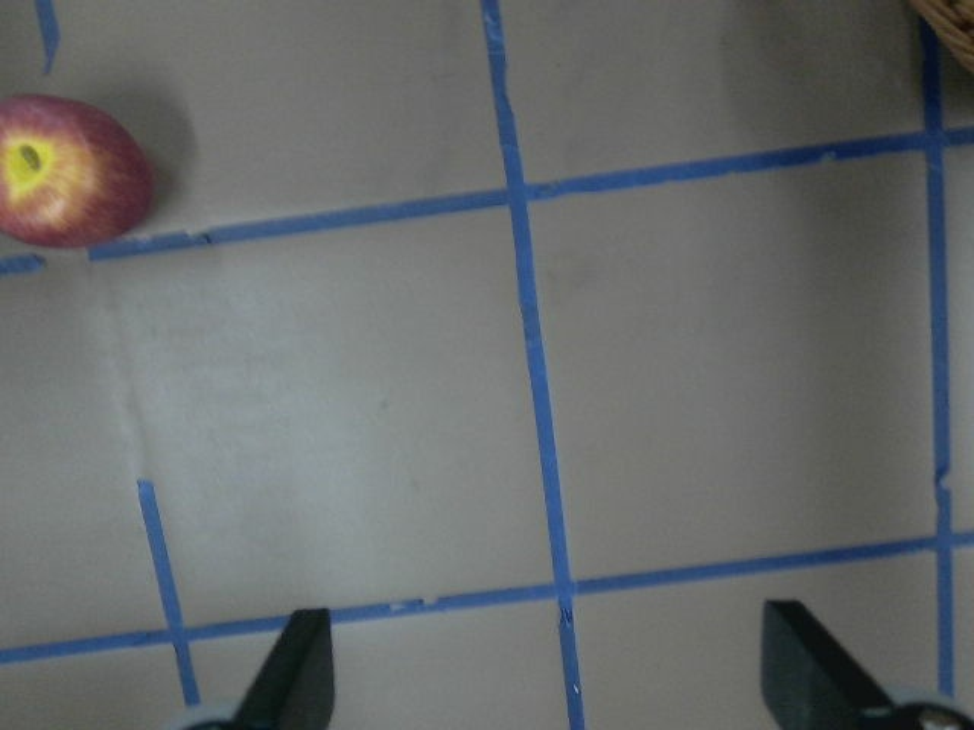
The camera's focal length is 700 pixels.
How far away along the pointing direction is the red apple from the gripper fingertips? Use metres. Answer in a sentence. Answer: Looking down the gripper's axis, the fingertips are behind the red apple by 0.190 m.
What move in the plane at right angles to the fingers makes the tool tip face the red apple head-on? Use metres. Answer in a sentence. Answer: The gripper is lined up with the red apple once it moves 0.211 m to the left and 0.133 m up.
